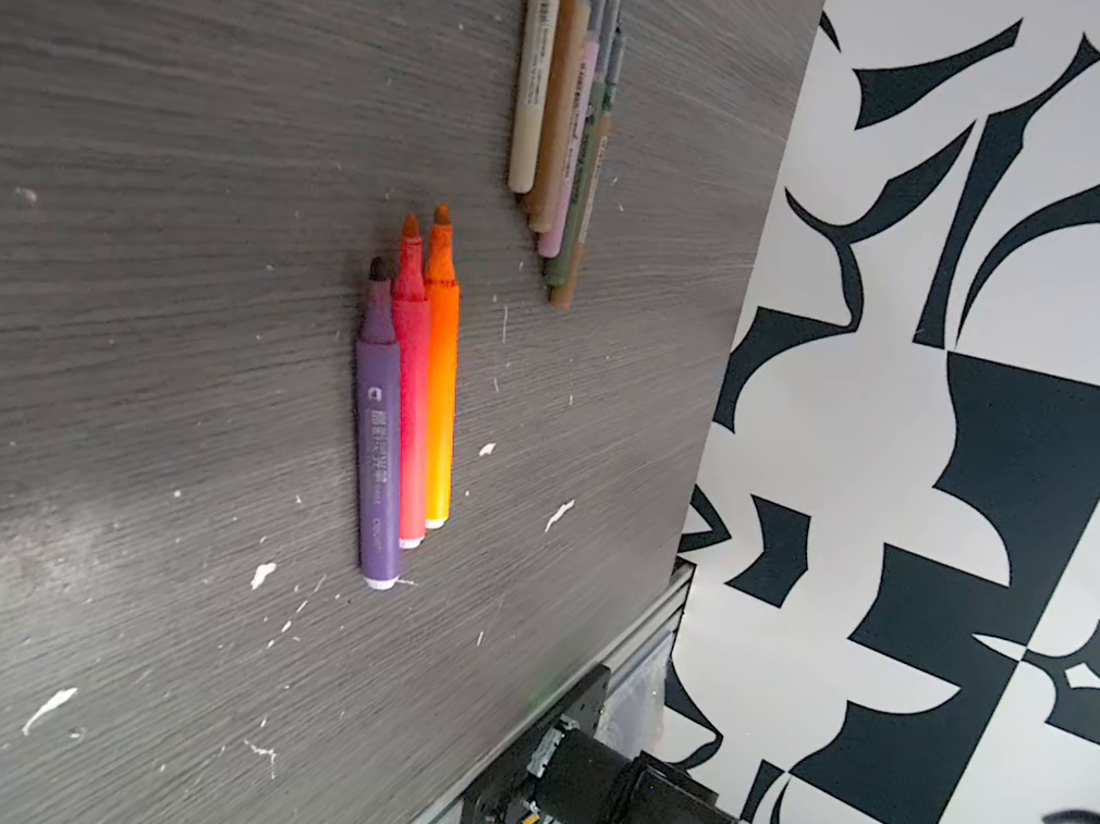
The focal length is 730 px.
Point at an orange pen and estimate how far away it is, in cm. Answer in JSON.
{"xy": [444, 295], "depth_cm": 26.6}
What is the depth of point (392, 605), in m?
0.330
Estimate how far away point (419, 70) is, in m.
0.240
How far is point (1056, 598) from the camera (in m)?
0.596
